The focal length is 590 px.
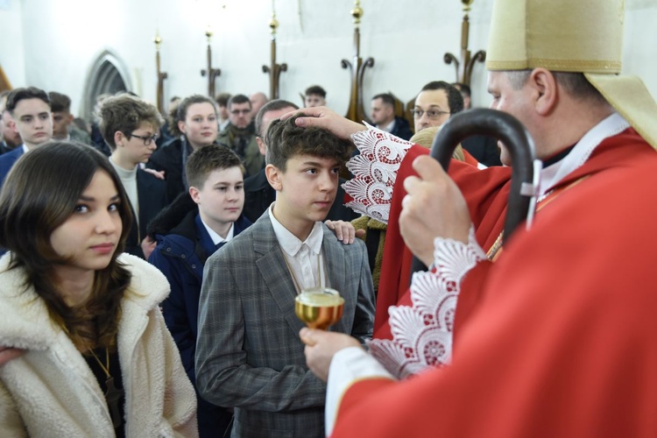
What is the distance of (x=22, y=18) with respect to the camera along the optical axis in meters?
14.3

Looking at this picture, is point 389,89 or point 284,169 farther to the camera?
point 389,89

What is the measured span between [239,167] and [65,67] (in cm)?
1252

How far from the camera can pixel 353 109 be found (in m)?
8.38

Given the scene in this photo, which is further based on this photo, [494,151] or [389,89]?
[389,89]

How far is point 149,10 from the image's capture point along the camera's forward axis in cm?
1164

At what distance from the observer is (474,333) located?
92 centimetres

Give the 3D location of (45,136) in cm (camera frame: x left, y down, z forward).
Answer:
(191, -56, 403)

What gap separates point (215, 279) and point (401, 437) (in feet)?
3.54

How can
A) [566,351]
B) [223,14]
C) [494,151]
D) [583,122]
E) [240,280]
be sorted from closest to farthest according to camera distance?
[566,351] < [583,122] < [240,280] < [494,151] < [223,14]

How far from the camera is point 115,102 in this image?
3908mm

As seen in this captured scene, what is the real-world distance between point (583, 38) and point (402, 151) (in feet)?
2.41

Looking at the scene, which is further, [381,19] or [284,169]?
[381,19]

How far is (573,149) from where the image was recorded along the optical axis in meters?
1.45

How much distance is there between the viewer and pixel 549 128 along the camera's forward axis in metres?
1.45

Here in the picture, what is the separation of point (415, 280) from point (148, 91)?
1166 centimetres

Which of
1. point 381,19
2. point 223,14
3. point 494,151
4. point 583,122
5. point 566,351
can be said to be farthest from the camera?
point 223,14

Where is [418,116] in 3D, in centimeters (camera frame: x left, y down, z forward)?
(-63, -72, 416)

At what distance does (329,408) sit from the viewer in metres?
1.11

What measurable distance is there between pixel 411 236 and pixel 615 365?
1.46ft

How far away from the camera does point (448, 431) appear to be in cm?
88

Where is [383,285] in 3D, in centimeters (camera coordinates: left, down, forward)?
(-17, 20, 182)

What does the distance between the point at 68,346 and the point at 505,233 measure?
44.7 inches
